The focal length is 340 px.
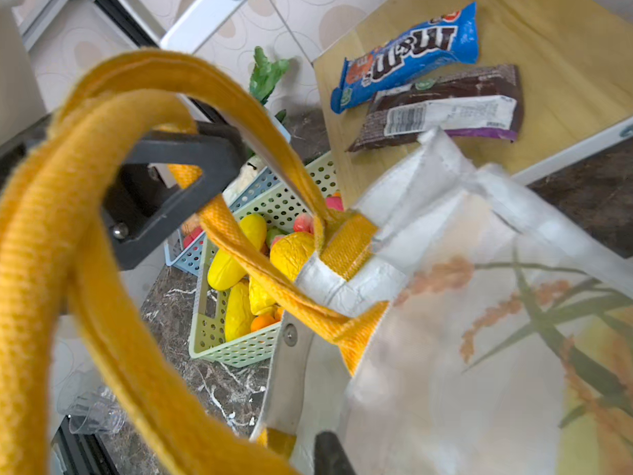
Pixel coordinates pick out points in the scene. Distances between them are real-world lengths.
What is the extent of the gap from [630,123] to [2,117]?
30.8 centimetres

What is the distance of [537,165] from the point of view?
21.8 centimetres

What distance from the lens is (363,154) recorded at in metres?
0.305

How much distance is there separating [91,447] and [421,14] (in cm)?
80.2

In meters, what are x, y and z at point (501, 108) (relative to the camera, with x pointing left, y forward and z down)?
(-0.114, 0.233, -0.074)

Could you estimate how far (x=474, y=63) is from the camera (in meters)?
0.278

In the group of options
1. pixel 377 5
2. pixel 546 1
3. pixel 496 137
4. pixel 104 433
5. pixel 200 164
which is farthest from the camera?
pixel 104 433

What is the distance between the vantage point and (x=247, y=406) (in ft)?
1.443

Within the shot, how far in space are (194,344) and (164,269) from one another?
1.212 feet

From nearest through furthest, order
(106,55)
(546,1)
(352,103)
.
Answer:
1. (546,1)
2. (352,103)
3. (106,55)

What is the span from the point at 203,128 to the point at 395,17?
0.324 metres

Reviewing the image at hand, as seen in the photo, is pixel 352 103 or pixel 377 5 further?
pixel 377 5

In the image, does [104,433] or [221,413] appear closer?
[221,413]

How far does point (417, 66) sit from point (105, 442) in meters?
0.718

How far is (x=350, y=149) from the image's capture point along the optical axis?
30.5 cm

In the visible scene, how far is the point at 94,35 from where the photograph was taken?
0.683m

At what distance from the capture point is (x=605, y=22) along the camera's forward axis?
24.1 centimetres

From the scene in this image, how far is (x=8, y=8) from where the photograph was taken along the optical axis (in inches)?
4.92

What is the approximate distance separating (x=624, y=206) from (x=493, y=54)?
0.182 metres

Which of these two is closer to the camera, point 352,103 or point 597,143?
point 597,143

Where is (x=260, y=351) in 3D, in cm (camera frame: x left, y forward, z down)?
(7.2, 42.1, 13.5)

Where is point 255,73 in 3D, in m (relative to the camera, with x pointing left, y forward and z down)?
(0.113, 0.628, -0.276)

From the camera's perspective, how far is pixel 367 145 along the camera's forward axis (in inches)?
11.53
